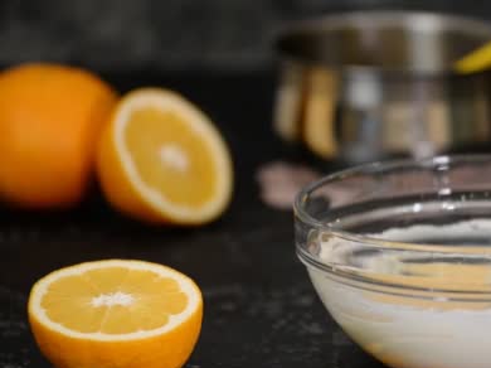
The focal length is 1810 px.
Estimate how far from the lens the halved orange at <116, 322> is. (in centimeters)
82.8

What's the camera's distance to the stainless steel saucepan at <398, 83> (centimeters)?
110.6

